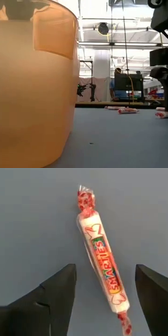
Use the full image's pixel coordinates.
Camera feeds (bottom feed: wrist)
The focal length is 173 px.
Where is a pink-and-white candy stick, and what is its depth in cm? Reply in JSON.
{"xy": [100, 259], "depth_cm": 10.1}
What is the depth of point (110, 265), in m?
0.101
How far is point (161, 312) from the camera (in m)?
0.075
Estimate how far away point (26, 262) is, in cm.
10.5
